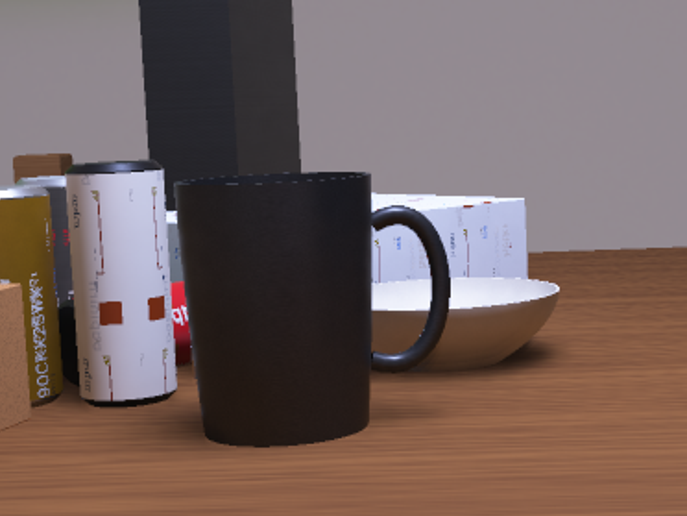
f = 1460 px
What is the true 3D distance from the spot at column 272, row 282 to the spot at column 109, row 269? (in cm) 15.2
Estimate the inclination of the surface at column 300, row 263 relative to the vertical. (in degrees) 3
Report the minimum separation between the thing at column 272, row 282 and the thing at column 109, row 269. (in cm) 6.1
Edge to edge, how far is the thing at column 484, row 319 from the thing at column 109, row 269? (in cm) 9.4
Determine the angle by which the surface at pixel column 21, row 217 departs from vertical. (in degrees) 0
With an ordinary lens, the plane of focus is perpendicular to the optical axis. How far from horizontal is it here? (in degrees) 84
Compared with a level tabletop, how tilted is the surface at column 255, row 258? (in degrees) 88
